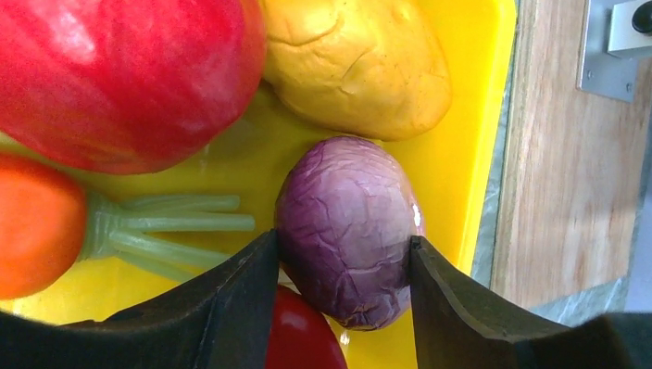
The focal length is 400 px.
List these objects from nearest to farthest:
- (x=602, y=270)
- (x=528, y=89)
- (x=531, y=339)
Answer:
(x=531, y=339)
(x=528, y=89)
(x=602, y=270)

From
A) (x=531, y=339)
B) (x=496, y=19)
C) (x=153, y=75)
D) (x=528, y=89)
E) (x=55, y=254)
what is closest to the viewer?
(x=531, y=339)

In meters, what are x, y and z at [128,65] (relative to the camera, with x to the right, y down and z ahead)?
(-0.042, -0.026, 0.091)

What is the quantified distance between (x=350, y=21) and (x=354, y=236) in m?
0.07

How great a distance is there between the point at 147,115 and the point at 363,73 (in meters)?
0.07

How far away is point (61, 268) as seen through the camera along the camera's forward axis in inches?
4.68

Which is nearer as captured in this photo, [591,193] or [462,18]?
[462,18]

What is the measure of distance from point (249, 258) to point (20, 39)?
2.75 inches

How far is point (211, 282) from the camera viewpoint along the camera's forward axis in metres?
0.10

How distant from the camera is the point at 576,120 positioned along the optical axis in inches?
11.78

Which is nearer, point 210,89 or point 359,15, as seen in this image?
point 210,89

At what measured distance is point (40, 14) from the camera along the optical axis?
82 mm

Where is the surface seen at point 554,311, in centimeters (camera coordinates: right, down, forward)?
(20.7, 11.5, 34.4)

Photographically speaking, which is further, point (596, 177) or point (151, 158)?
point (596, 177)

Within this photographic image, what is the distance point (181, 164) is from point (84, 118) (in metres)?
0.07

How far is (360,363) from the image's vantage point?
20.7 cm

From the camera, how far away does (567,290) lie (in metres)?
0.33

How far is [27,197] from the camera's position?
10.8 cm

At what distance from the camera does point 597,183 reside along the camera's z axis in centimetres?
33.2

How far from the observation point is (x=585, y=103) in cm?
30.4

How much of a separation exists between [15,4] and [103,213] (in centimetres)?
6.1

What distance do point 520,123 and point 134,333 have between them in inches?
10.69

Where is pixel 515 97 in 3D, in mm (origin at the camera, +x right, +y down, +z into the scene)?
(130, -60, 267)
